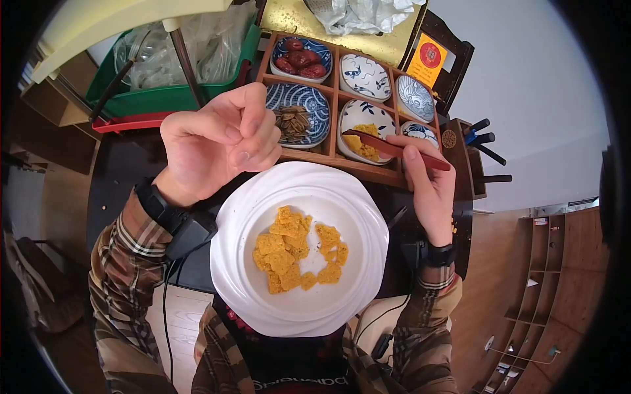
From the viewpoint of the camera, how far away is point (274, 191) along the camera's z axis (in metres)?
0.222

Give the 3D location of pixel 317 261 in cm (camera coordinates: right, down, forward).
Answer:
(1.4, 8.7, 26.0)

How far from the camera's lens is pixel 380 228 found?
248mm

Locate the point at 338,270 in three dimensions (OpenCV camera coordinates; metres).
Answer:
(0.042, 0.100, 0.259)

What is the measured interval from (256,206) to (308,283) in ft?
0.405

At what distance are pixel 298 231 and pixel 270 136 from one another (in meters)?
0.119

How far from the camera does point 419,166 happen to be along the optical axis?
201 mm

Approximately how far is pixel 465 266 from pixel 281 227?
466 mm

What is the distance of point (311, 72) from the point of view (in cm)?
24.2

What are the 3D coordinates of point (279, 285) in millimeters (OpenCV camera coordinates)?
(-34, 110, 232)

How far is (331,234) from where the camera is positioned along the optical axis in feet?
0.855

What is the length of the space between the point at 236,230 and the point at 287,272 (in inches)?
3.26

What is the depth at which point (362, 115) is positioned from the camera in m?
0.284

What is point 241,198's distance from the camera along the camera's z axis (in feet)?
0.694

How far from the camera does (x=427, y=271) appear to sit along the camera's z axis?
0.252m

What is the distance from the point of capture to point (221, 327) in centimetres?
34.0

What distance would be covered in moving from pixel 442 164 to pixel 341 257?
175 mm
